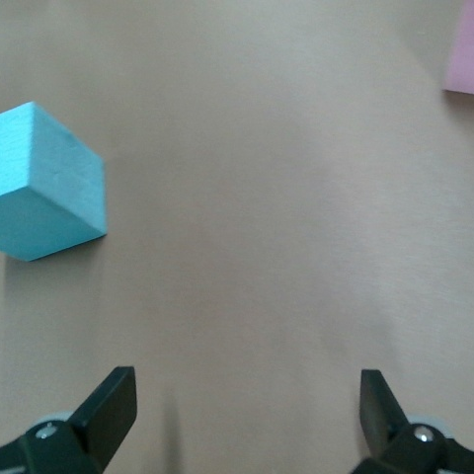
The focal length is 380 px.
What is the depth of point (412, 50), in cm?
24.1
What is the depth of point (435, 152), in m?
0.213
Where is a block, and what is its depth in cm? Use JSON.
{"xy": [32, 197], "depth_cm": 19.8}
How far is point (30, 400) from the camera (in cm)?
21.4
